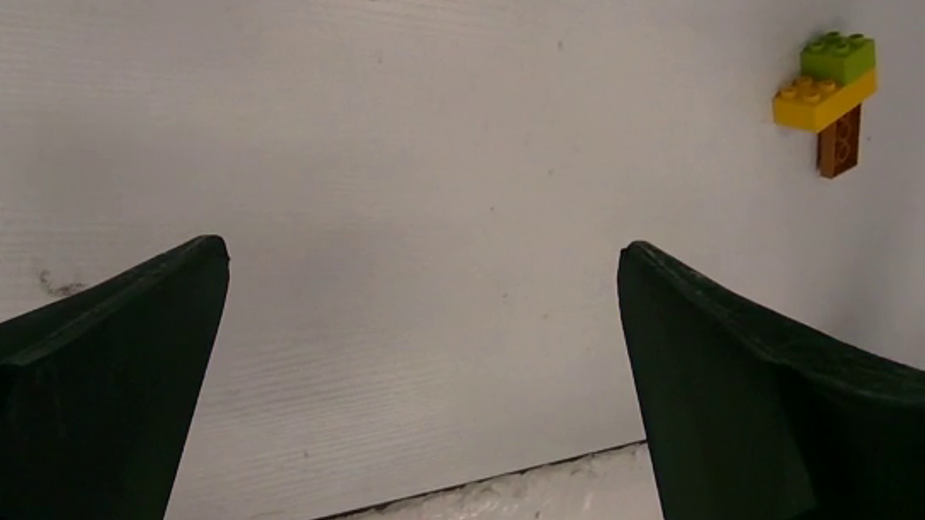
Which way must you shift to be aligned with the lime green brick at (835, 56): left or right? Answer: That's right.
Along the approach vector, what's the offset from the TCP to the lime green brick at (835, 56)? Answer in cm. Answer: Still 24.7 cm.
